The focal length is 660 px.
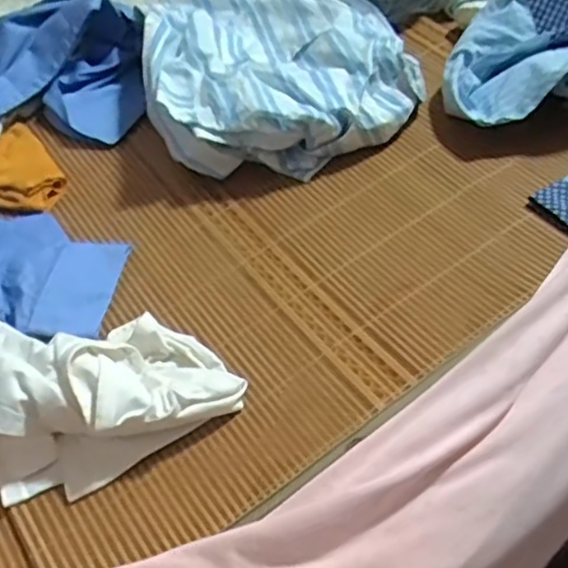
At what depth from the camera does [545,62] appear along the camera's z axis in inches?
26.85

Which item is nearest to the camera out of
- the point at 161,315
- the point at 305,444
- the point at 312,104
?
the point at 305,444

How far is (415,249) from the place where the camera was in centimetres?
60.8

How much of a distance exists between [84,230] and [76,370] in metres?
0.23

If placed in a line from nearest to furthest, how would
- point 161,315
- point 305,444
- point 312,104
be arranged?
point 305,444 → point 161,315 → point 312,104

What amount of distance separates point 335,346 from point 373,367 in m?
0.04

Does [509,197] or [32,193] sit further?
[32,193]

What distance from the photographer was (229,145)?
2.228 feet

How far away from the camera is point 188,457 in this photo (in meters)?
0.51

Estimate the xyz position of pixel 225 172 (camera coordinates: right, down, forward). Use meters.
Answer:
(-0.055, -0.110, 0.702)

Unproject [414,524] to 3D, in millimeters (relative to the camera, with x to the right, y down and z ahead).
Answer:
(92, 170, 440)

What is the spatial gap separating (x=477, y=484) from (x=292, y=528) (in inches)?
5.36

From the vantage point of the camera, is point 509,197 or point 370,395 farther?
point 509,197

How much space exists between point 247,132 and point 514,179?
0.27m

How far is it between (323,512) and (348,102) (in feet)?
1.37

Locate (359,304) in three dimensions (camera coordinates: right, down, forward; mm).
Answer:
(67, 19, 577)

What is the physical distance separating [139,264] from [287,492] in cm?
28.6

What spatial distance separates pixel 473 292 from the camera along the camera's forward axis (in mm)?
562

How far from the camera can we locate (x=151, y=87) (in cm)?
72.0

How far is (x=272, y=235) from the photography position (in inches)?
25.83

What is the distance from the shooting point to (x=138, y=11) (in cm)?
83.1

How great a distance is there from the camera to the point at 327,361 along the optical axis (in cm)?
53.9

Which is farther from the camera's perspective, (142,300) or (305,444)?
(142,300)
